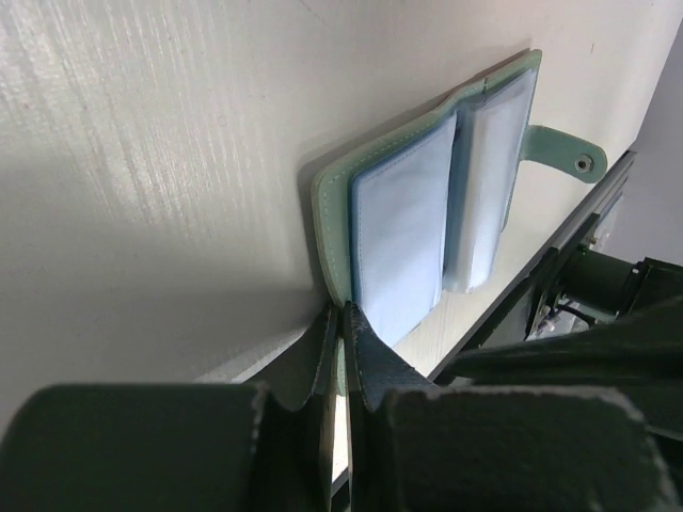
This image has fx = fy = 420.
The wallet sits 4.4 cm from the gripper's fingertips.
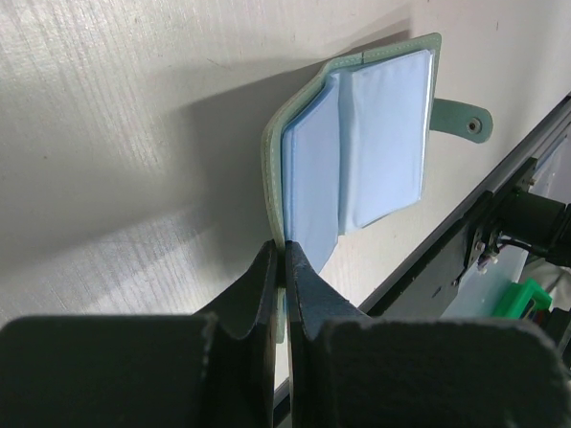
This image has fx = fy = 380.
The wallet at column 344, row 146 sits 5.9 cm from the gripper's fingertips.
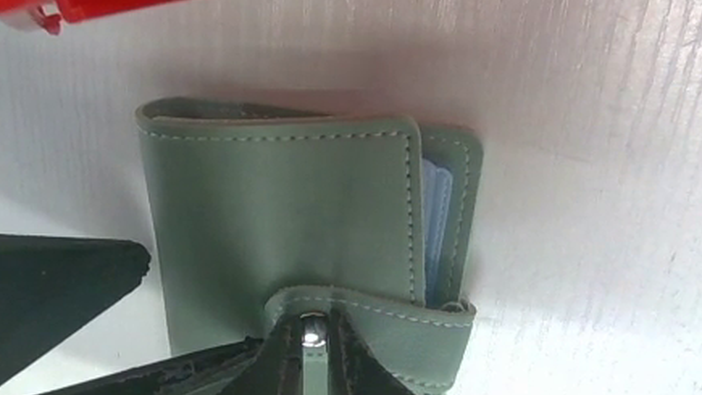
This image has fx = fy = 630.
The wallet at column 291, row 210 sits 2.5 cm from the gripper's fingertips.
